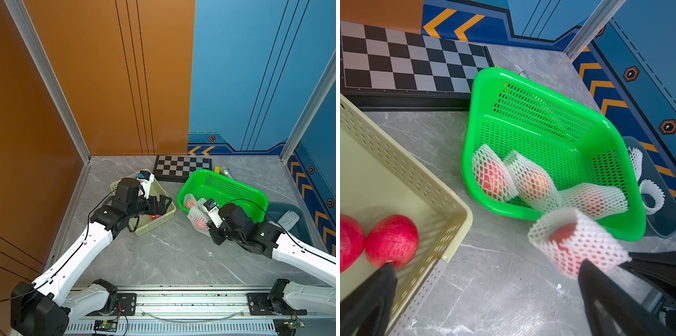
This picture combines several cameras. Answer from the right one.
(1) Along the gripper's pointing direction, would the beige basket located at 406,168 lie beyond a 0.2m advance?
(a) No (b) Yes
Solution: (a)
